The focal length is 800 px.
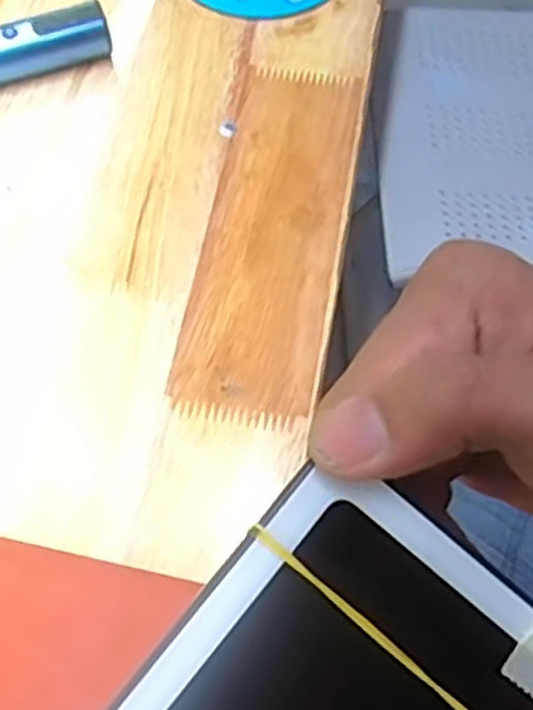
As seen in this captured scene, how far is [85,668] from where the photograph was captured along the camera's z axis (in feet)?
1.019

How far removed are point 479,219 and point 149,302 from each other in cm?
48.1

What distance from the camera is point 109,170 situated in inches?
17.80

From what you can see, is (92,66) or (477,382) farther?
(92,66)

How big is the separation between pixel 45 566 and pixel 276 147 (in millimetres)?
263

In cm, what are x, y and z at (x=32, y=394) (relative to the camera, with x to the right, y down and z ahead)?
(-11.2, 1.9, 38.0)

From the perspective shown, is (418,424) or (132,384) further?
(132,384)

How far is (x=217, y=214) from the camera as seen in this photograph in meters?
0.439

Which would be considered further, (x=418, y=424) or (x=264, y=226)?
(x=264, y=226)

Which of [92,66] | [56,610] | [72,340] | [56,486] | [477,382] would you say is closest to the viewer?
[477,382]

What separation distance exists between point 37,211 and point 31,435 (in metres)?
0.134

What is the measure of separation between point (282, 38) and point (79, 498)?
1.027ft

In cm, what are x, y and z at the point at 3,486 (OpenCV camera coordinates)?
(-11.8, 5.9, 35.6)

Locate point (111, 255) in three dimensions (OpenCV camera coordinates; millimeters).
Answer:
(-81, -52, 423)

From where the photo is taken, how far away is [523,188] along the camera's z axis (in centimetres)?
82.2

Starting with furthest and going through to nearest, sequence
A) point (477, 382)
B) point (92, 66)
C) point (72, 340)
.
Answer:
1. point (92, 66)
2. point (72, 340)
3. point (477, 382)

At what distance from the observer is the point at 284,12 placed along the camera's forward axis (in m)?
0.522

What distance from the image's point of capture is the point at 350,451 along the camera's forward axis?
174mm

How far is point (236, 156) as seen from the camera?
460mm

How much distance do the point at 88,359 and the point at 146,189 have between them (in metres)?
0.111

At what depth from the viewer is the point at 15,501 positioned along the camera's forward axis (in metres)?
0.352

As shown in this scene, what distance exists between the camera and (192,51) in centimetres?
50.3
